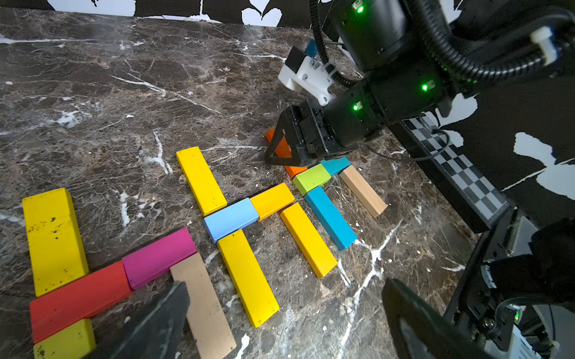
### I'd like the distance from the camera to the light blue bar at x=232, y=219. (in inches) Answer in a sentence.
Relative to the camera, the light blue bar at x=232, y=219 sits at a depth of 10 in.

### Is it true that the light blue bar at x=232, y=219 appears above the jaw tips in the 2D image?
Yes.

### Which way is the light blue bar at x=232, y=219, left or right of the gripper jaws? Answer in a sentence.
The light blue bar at x=232, y=219 lies to the gripper's left.

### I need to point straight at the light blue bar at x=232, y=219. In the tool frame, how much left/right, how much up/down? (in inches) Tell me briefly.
It's 2 in left and 3 in down.

